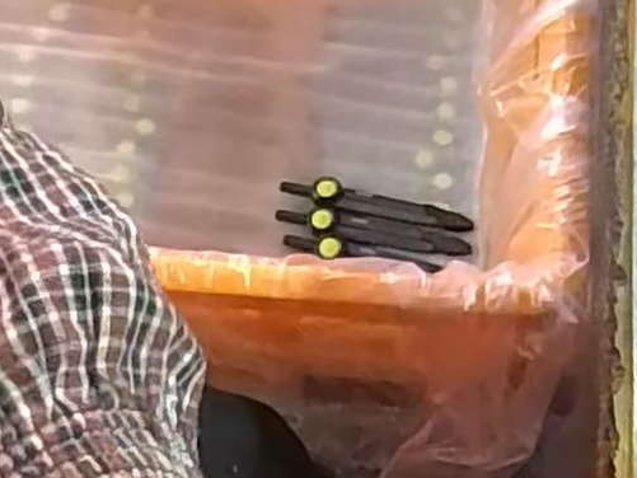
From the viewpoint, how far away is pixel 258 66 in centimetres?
65.0

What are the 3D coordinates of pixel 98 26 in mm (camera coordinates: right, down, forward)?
(-168, -162, 683)

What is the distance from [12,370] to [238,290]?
0.18 meters

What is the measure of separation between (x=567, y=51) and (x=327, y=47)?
0.29 m

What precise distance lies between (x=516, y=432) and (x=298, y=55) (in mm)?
366

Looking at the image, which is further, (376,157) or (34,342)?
(376,157)

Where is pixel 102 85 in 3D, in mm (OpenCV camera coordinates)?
(-155, -110, 641)

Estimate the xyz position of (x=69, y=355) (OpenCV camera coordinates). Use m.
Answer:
(-0.055, 0.026, 0.198)

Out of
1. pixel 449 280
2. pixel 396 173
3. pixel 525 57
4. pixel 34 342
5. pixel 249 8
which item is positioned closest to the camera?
pixel 34 342

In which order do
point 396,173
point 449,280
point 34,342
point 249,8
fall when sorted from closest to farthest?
point 34,342
point 449,280
point 396,173
point 249,8

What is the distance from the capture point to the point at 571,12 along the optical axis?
40.3 centimetres

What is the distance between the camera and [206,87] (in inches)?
25.59

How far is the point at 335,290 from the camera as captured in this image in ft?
1.21

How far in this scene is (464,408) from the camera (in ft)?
1.30

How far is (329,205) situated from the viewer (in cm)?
60.9

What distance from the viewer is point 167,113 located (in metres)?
0.65

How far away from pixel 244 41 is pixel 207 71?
0.134ft

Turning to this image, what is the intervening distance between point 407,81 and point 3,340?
494 mm

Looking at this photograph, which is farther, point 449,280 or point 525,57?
point 525,57

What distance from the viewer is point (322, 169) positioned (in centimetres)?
63.0

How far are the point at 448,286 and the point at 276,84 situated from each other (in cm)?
31.8

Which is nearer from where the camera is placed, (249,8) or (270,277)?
(270,277)

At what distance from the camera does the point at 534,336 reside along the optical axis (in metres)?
0.36
